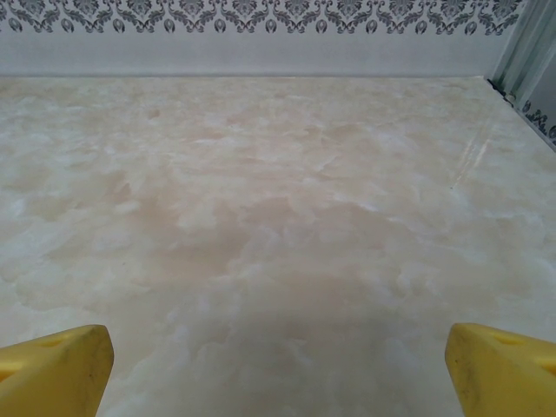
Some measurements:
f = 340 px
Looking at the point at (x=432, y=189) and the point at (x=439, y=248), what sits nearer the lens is the point at (x=439, y=248).
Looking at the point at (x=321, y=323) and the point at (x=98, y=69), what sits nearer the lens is the point at (x=321, y=323).
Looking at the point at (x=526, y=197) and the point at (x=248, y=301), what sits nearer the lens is the point at (x=248, y=301).
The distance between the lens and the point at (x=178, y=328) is 18.4 cm.
